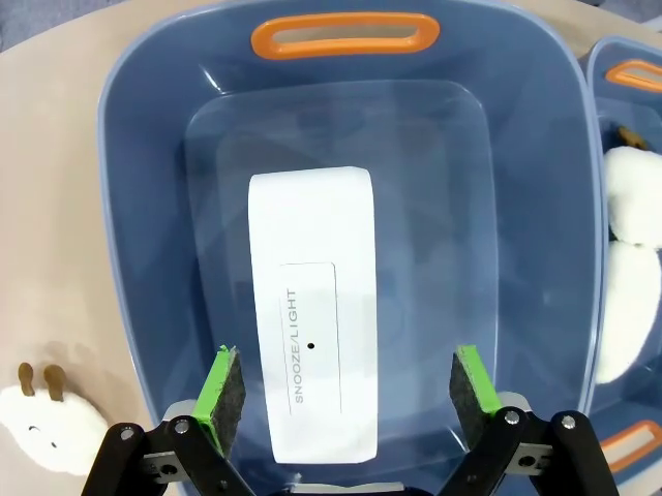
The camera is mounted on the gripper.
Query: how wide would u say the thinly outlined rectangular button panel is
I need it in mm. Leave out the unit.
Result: 21
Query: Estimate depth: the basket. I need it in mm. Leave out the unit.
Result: 137
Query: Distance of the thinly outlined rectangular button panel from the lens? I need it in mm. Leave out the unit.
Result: 141
